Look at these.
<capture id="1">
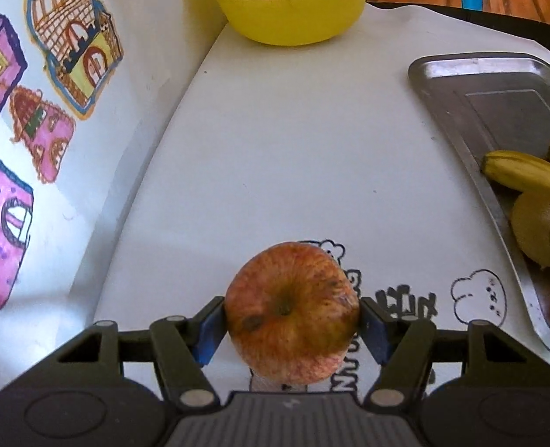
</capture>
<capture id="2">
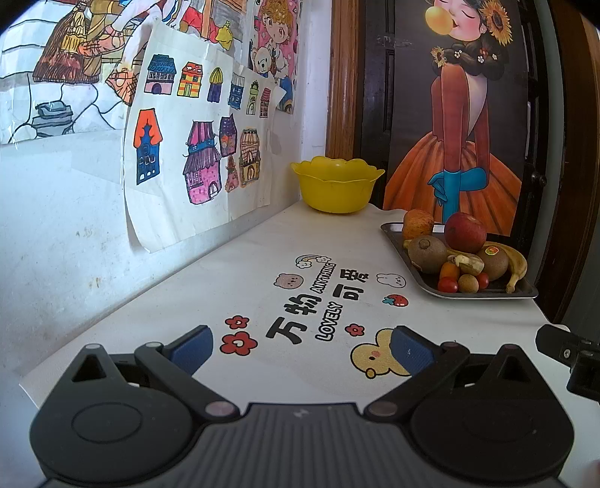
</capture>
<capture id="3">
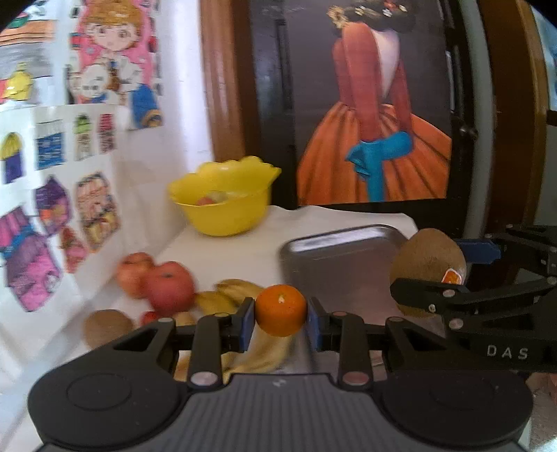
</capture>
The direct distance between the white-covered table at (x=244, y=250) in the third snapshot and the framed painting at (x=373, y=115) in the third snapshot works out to 62.9 cm.
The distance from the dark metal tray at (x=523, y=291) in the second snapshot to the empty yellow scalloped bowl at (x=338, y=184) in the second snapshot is 40.9 cm.
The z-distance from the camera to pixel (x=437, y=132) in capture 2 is 83.4 cm.
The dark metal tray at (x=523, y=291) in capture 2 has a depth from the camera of 30.6 cm.
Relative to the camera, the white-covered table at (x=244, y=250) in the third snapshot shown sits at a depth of 43.9 cm.
